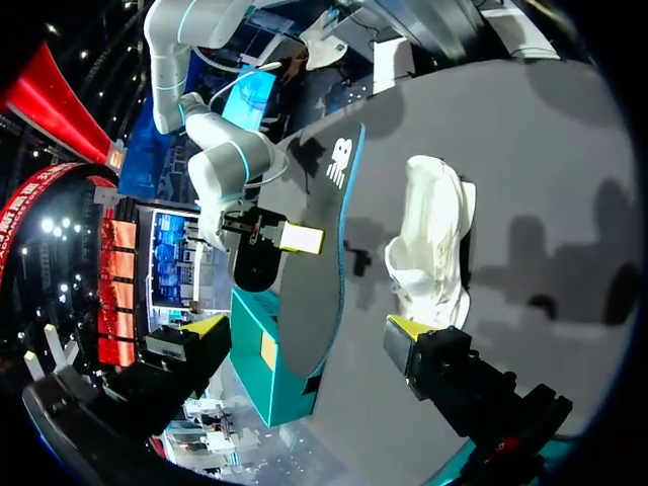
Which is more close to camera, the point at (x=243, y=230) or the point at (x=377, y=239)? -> the point at (x=243, y=230)
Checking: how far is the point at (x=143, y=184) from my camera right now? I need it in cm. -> roughly 158.7 cm
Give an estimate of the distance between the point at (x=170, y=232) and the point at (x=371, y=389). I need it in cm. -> roughly 593.6 cm
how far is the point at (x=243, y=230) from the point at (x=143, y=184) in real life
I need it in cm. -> roughly 222.2 cm
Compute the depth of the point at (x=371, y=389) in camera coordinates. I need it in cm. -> roughly 35.6 cm
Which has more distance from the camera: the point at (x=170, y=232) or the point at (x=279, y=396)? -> the point at (x=170, y=232)
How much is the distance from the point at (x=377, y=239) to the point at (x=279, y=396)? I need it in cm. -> roughly 42.5 cm
